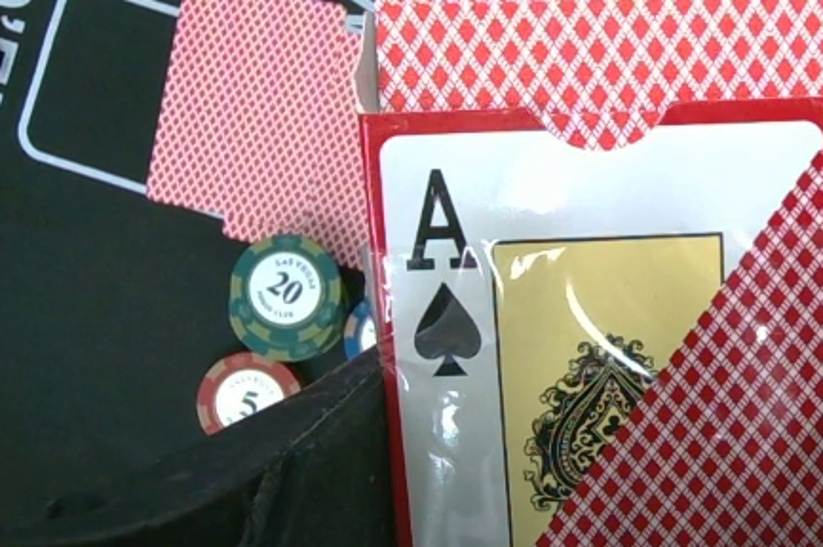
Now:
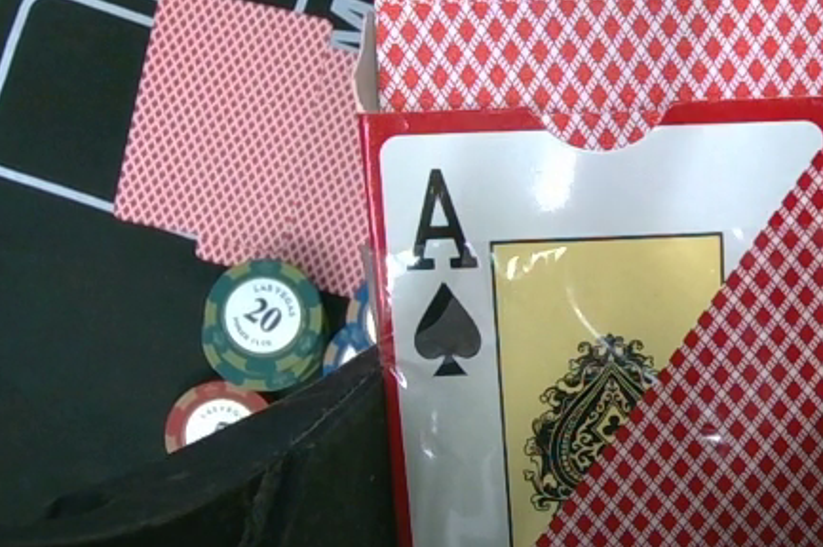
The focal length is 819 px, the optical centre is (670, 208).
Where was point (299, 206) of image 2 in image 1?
[318, 184]
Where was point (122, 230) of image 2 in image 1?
[154, 211]
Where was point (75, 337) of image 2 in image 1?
[113, 312]
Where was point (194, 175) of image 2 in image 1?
[220, 157]
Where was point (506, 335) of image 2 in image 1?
moved
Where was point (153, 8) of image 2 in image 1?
out of view
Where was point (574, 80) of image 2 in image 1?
moved
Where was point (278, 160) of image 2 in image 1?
[298, 141]
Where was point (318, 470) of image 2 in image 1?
on the gripper
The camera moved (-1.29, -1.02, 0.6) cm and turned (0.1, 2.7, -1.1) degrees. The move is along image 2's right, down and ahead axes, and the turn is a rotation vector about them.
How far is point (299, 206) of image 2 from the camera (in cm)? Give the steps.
Match in image 1: (318, 184)
Lens distortion: small
With the camera's turn undone = (318, 184) rotated by (-0.1, -2.7, 1.1) degrees = (272, 178)
Shift in y = 178 - 206 = -28 px
Pixels from centre = 178 - 208 = -30 px
Depth = (focal length * move down - pixels from centre * move ahead) / shift = (819 * (-1.02) - (-30) * 0.6) / (-28) = (-835.38 - (-18)) / (-28) = -817.38 / (-28) = 29.2 cm
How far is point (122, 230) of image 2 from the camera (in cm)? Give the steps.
Match in image 1: (154, 211)
Lens distortion: small
With the camera's turn undone = (154, 211) rotated by (-0.1, -2.7, 1.1) degrees = (98, 202)
Shift in y = 202 - 230 = -28 px
Pixels from centre = 202 - 208 = -6 px
Depth = (focal length * move down - pixels from centre * move ahead) / shift = (819 * (-1.02) - (-6) * 0.6) / (-28) = (-835.38 - (-3.6)) / (-28) = -831.78 / (-28) = 29.7 cm
